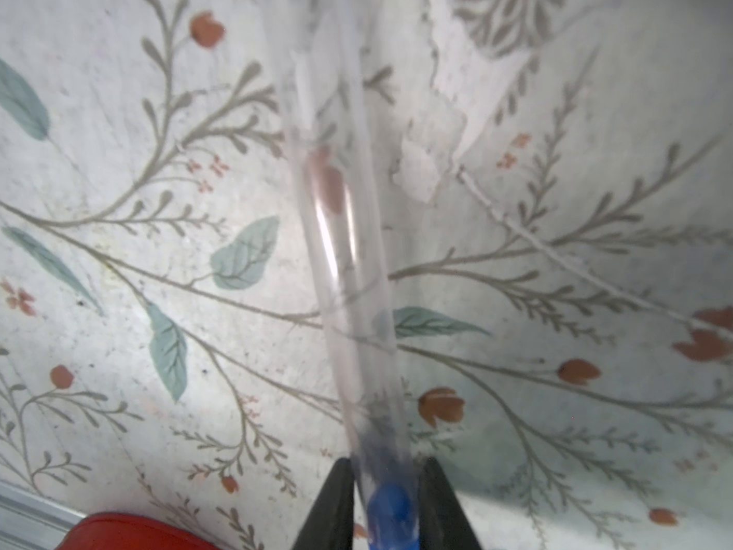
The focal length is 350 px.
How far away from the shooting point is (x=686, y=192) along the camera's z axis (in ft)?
0.19

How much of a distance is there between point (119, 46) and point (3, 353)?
10.4 cm

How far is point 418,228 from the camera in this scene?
0.233 ft

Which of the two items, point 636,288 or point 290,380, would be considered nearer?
point 636,288

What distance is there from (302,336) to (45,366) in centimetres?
9.0

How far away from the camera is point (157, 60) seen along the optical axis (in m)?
0.07

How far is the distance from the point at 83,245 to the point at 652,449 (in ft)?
0.48

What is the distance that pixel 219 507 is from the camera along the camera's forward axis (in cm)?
12.4

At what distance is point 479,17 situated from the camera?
5.6cm

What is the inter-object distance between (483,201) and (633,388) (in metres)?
0.05

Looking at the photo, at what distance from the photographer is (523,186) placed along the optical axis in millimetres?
63

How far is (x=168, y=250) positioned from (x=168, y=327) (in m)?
0.02

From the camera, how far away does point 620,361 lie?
0.231 ft

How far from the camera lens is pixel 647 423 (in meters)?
0.07

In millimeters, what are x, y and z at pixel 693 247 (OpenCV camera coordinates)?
(60, -5, 60)

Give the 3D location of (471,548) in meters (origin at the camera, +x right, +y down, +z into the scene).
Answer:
(0.020, 0.047, 0.062)

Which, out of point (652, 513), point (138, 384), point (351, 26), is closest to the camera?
point (351, 26)

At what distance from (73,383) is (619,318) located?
0.15 metres

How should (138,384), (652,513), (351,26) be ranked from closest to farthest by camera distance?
1. (351,26)
2. (652,513)
3. (138,384)

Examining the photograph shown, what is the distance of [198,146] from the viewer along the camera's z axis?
0.08 metres

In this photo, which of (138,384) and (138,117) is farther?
(138,384)

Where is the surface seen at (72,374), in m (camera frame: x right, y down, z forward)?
(-0.091, 0.029, 0.114)
